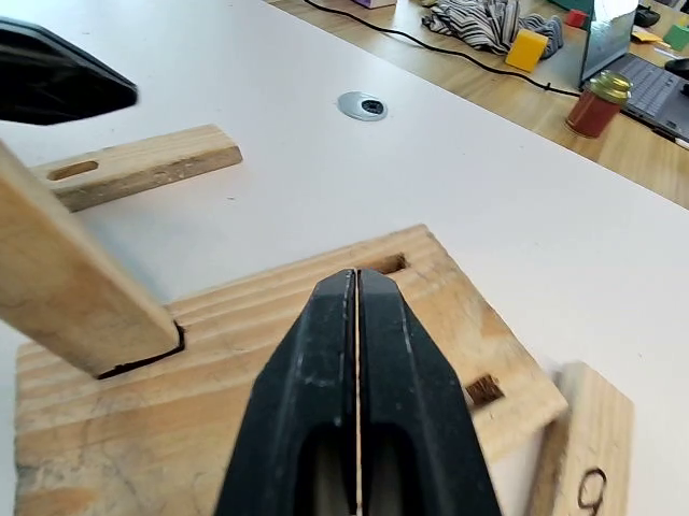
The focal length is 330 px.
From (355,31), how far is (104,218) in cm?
53.4

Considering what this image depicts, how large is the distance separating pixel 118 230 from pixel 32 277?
0.14 meters

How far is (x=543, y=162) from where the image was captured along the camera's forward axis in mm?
381

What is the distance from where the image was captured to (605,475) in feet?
0.54

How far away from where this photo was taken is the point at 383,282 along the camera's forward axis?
0.278ft

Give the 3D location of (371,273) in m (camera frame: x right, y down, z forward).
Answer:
(0.006, 0.002, 0.090)

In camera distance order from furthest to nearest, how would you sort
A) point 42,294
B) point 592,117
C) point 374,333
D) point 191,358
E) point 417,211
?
1. point 592,117
2. point 417,211
3. point 191,358
4. point 42,294
5. point 374,333

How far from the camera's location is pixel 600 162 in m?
0.43

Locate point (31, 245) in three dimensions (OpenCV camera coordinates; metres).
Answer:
(-0.107, -0.007, 0.109)

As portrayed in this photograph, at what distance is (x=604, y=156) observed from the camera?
17.41 inches

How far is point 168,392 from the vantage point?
15.2 centimetres

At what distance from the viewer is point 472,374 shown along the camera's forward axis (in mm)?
173

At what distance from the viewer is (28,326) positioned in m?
0.12

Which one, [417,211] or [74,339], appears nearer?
[74,339]

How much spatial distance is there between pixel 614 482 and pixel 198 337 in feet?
0.74

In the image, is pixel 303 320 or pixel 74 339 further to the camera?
pixel 74 339

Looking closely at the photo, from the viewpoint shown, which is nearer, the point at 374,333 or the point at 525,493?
the point at 374,333

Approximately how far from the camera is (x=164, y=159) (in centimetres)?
25.9

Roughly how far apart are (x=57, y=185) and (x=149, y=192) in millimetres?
55

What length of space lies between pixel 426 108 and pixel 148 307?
0.39m

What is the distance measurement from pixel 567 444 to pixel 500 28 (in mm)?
706

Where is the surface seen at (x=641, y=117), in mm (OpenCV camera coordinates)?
(476, -246, 532)

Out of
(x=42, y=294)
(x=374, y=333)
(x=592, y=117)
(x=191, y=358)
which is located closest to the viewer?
(x=374, y=333)
